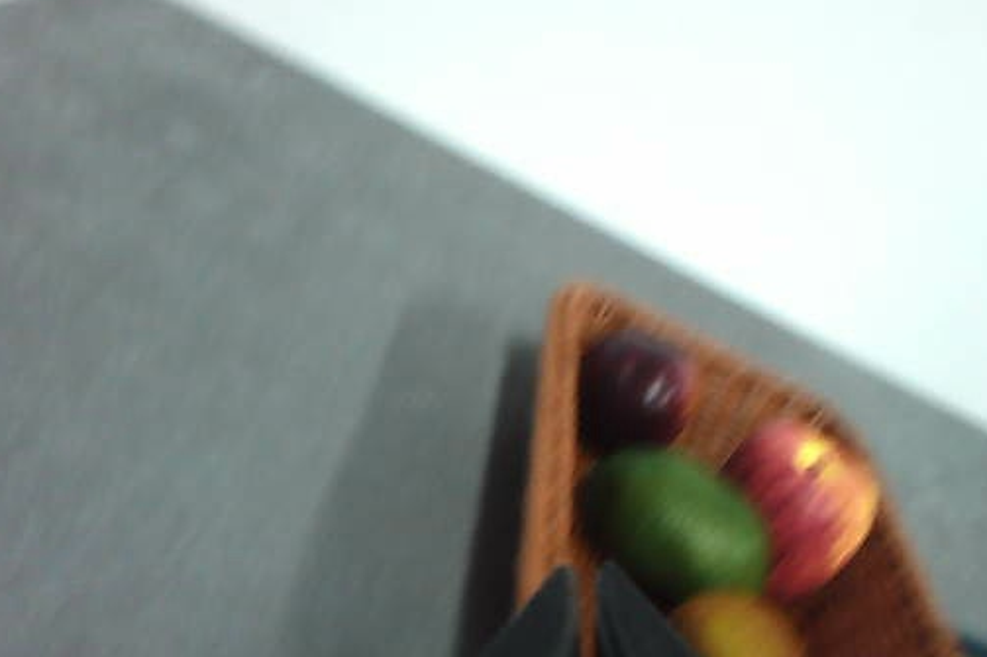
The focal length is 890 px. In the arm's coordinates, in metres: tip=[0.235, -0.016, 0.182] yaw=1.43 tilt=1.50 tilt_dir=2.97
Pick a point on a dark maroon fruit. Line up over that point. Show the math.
Dark maroon fruit: pixel (630, 391)
Going straight down, the gripper lands: below the image
Offset right in the image ≈ 0.063 m
Offset up in the image ≈ 0.275 m
Image right, in the arm's axes = (cos(yaw), sin(yaw)) = (cos(1.43), sin(1.43)) = (0.140, 0.990)
Image up, in the arm's axes = (-sin(yaw), cos(yaw)) = (-0.990, 0.140)
Move = offset right × image right + offset up × image up = 0.063 × (0.140, 0.990) + 0.275 × (-0.990, 0.140) = (-0.263, 0.101) m
New position = tip + move = (0.235, -0.016) + (-0.263, 0.101) = (-0.028, 0.085) m
Length of the move = √((-0.263)² + 0.101²) = 0.282 m
Lined up already (within 0.02 m)? 0.282 ≥ 0.02, so no
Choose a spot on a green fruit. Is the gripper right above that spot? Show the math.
Green fruit: pixel (681, 520)
Going straight down, the gripper lands: below the image
Offset right in the image ≈ 0.086 m
Offset up in the image ≈ 0.195 m
Image right, in the arm's axes = (cos(yaw), sin(yaw)) = (cos(1.43), sin(1.43)) = (0.140, 0.990)
Image up, in the arm's axes = (-sin(yaw), cos(yaw)) = (-0.990, 0.140)
Move = offset right × image right + offset up × image up = 0.086 × (0.140, 0.990) + 0.195 × (-0.990, 0.140) = (-0.181, 0.112) m
New position = tip + move = (0.235, -0.016) + (-0.181, 0.112) = (0.054, 0.096) m
Length of the move = √((-0.181)² + 0.112²) = 0.213 m
Lined up (within 0.02 m)? 0.213 ≥ 0.02, so no
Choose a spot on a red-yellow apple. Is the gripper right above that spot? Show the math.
Red-yellow apple: pixel (809, 499)
Going straight down, the gripper lands: below the image
Offset right in the image ≈ 0.144 m
Offset up in the image ≈ 0.229 m
Image right, in the arm's axes = (cos(yaw), sin(yaw)) = (cos(1.43), sin(1.43)) = (0.140, 0.990)
Image up, in the arm's axes = (-sin(yaw), cos(yaw)) = (-0.990, 0.140)
Move = offset right × image right + offset up × image up = 0.144 × (0.140, 0.990) + 0.229 × (-0.990, 0.140) = (-0.207, 0.175) m
New position = tip + move = (0.235, -0.016) + (-0.207, 0.175) = (0.028, 0.159) m
Length of the move = √((-0.207)² + 0.175²) = 0.271 m
Lined up (within 0.02 m)? 0.271 ≥ 0.02, so no
